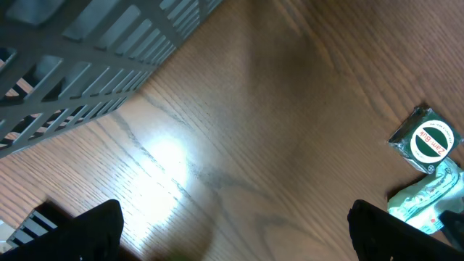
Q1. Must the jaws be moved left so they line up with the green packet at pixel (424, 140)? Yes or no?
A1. no

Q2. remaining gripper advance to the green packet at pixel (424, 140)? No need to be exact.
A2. roughly 19 centimetres

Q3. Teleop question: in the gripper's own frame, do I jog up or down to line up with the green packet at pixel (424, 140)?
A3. down

